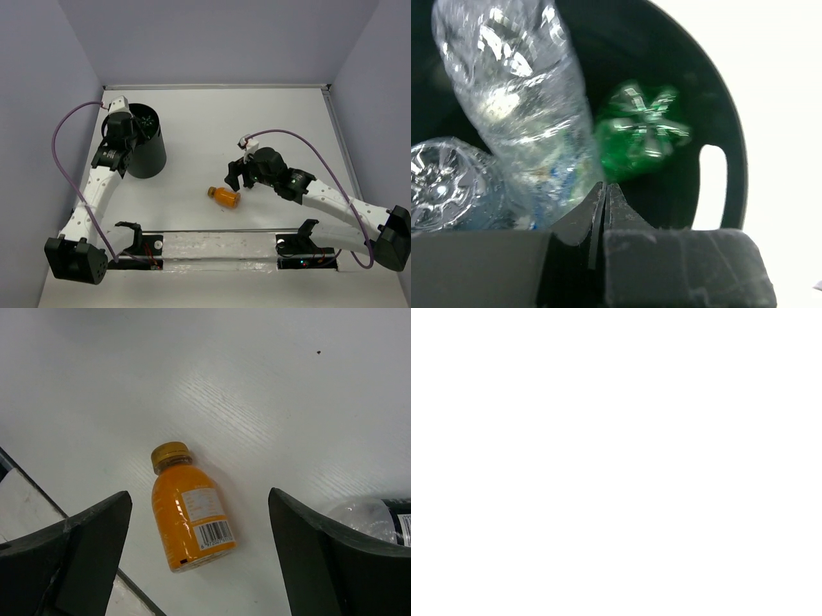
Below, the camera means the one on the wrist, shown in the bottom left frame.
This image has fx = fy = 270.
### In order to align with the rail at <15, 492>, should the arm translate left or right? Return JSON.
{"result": "left"}

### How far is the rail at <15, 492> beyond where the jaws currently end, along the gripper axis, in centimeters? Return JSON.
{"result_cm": 11.1}

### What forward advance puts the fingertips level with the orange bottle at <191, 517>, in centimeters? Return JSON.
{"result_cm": 2.6}

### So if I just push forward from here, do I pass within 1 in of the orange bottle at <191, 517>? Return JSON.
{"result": false}

